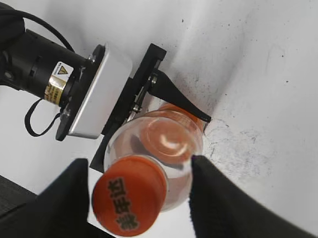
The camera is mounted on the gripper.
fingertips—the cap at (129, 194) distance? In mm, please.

24 mm.

